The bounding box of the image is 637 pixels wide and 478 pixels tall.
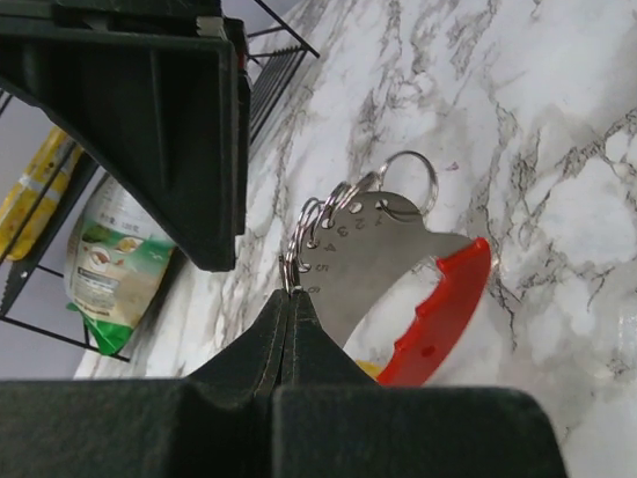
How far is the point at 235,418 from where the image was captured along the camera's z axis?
44 millimetres

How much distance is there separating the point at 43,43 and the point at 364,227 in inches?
4.52

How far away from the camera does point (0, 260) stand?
436mm

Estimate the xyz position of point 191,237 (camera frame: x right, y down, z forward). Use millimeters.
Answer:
(-46, 0, 165)

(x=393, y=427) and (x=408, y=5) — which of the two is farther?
(x=408, y=5)

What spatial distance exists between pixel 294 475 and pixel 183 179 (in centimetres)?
14.2

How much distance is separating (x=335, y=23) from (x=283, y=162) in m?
0.202

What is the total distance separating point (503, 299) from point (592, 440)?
72 millimetres

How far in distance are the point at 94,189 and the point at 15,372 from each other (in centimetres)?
30.6

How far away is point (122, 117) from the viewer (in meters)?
0.152

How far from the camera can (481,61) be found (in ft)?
1.042

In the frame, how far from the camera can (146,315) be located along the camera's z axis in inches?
21.79

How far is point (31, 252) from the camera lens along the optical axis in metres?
0.468

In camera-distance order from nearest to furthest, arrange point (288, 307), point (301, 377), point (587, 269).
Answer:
point (301, 377)
point (288, 307)
point (587, 269)

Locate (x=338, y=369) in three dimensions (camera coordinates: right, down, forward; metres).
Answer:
(0.004, 0.024, 0.083)

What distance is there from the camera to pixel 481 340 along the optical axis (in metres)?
0.221

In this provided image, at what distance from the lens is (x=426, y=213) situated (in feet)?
0.893

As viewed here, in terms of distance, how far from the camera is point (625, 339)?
177 millimetres

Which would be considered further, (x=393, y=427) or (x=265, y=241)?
(x=265, y=241)

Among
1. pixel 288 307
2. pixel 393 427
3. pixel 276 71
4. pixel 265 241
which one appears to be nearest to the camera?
pixel 393 427

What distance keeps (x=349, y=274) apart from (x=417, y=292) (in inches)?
4.69

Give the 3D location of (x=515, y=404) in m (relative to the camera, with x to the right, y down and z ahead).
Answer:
(0.014, 0.012, 0.033)
